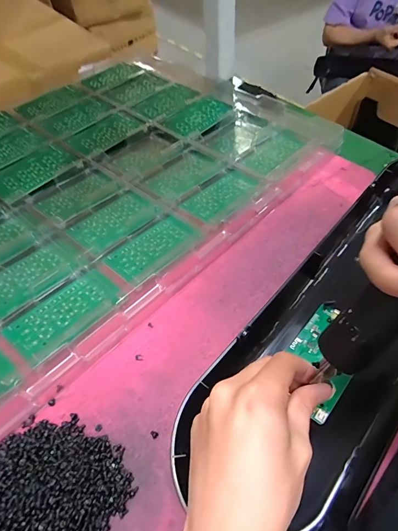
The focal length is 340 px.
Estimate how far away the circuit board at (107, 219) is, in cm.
40.1
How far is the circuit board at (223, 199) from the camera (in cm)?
42.7
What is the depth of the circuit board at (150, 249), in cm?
37.5
